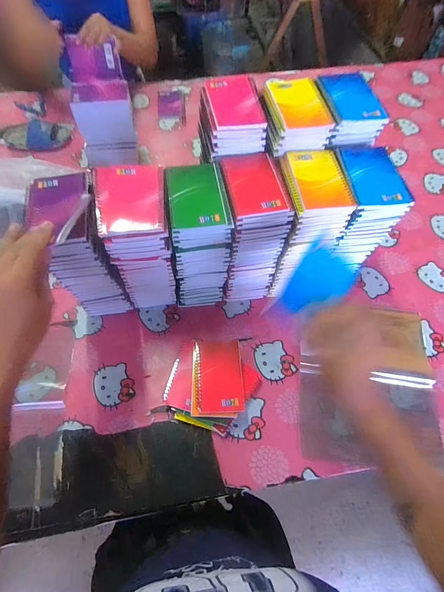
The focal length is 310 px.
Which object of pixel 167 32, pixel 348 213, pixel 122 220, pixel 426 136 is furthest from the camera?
pixel 167 32

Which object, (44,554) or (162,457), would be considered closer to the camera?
(162,457)

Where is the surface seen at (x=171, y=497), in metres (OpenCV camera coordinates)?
(-0.087, 0.344, 0.491)

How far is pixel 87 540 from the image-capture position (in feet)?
3.637

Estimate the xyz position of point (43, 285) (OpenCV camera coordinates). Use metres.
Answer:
(-0.196, -0.011, 0.324)

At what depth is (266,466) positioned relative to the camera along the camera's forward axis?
51.5cm

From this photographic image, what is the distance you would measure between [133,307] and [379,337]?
1.708 feet

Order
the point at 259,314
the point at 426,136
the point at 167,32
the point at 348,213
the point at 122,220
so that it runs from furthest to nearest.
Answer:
1. the point at 167,32
2. the point at 426,136
3. the point at 259,314
4. the point at 348,213
5. the point at 122,220

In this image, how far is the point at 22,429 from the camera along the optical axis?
0.508 meters

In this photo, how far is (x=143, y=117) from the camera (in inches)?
39.21

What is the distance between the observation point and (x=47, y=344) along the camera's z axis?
0.594 m

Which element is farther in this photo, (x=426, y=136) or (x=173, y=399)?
(x=426, y=136)

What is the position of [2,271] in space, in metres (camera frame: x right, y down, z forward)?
(-0.219, -0.023, 0.293)

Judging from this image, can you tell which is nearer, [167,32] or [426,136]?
[426,136]

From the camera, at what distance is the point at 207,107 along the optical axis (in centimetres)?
53.6

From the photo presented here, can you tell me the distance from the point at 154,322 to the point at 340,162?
44.7 cm

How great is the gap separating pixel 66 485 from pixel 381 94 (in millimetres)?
1432

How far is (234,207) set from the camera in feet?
1.558

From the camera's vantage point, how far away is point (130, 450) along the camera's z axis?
51.2 centimetres

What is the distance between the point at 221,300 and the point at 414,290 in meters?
0.435

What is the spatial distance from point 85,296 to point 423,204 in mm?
864

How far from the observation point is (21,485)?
0.472 meters

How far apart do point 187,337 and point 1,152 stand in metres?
0.821
